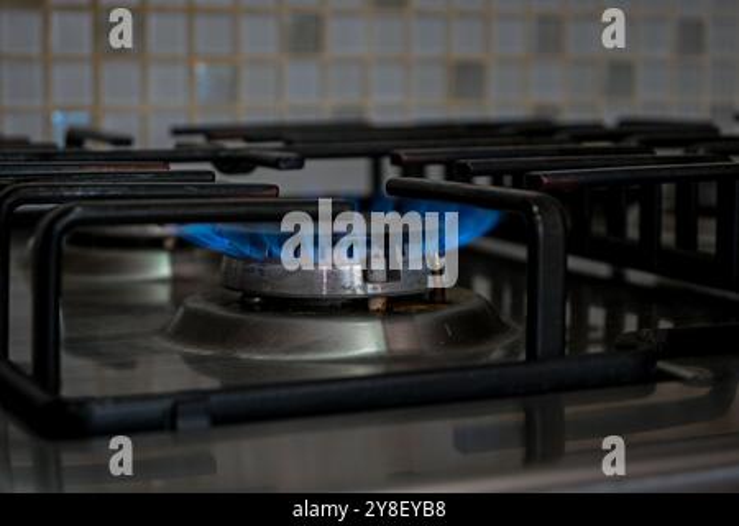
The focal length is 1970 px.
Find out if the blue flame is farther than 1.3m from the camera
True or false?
false
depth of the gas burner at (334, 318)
roughly 0.643m
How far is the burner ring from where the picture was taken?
roughly 0.649m
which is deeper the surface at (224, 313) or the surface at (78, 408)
the surface at (224, 313)
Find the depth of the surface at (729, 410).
roughly 0.580m
